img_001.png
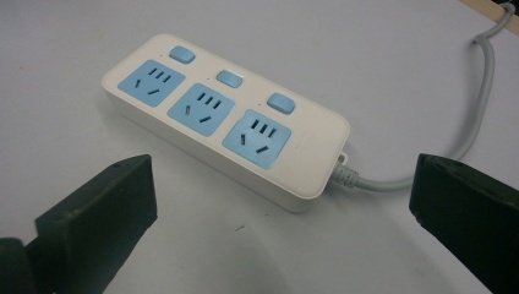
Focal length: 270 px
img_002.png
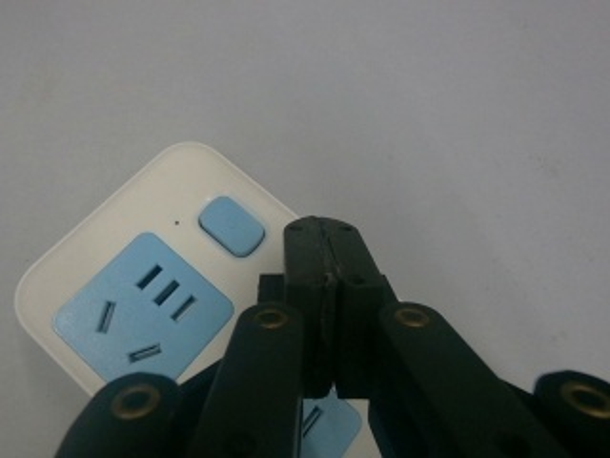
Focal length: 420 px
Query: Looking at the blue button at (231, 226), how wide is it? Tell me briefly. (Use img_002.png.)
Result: I'd put it at 1.1 centimeters.
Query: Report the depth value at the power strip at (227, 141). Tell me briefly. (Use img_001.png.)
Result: 16.3 centimeters or so.
